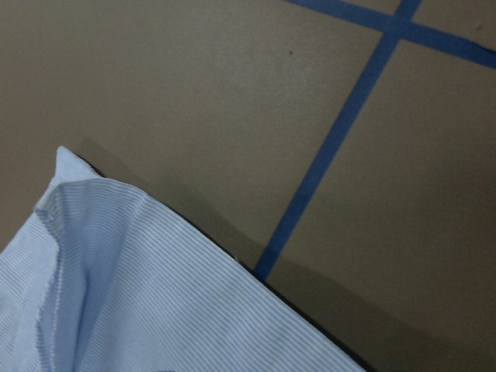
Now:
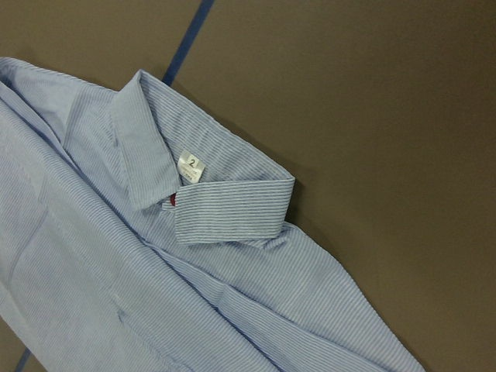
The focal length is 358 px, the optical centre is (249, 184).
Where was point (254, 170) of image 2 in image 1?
out of view
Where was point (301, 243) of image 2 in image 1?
out of view
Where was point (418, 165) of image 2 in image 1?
out of view
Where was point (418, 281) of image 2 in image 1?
out of view
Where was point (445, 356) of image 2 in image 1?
out of view
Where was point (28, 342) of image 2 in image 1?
out of view
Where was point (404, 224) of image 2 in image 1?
out of view
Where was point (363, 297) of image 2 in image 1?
out of view
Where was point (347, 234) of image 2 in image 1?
out of view
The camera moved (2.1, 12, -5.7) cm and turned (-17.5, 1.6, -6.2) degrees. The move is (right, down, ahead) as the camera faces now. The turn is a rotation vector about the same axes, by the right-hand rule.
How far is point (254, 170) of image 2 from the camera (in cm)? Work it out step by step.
In image 1: out of view, so can't triangulate
Depth by eye: about 27.7 cm
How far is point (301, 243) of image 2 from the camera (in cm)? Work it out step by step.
In image 1: out of view, so can't triangulate
Depth by eye: about 27.0 cm
